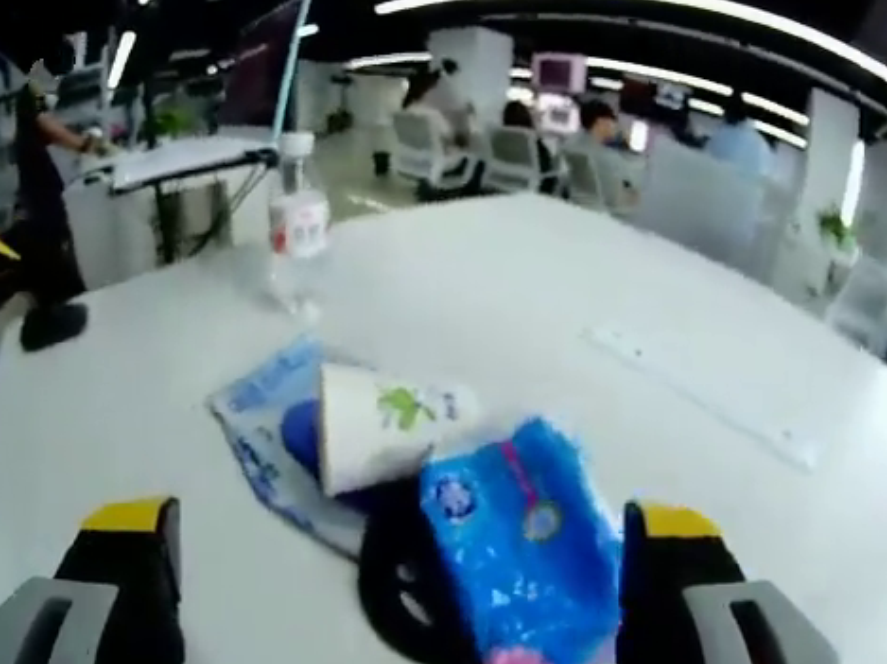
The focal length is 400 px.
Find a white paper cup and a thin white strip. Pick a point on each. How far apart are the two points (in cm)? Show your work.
White paper cup: pixel (382, 420), depth: about 18.9 cm
Thin white strip: pixel (411, 0), depth: about 364.9 cm
Difference in the image plane: about 401.0 cm
Depth difference = 364.9 - 18.9 = 346.0 cm
Total distance = sqrt(difference in the image plane^2 + depth difference^2) = sqrt(401.0^2 + 346.0^2) = 529.6 cm
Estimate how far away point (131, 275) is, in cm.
150.8
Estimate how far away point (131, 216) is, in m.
1.402
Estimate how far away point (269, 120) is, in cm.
51.1
